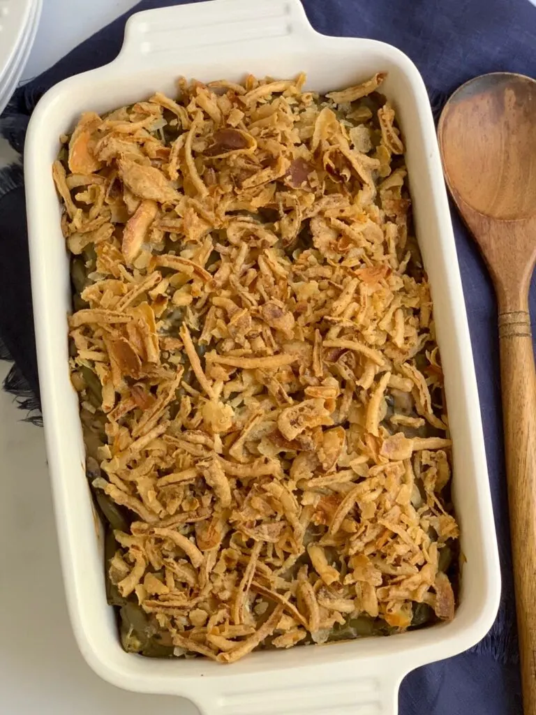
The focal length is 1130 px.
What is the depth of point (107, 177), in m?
0.577
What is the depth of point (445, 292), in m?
0.552
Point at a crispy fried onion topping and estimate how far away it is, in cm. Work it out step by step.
Position in the image: (259, 369)
Edges: (216, 82), (293, 644)
Span in the image = sqrt((293 - 216)^2 + (644 - 82)^2) = 567 px
Actual span ≈ 28.0 cm
Distance from the camera = focal length * actual span / span in the image = 1130 * 28.0 / 567 = 55.8 cm
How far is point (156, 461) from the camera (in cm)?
55.3
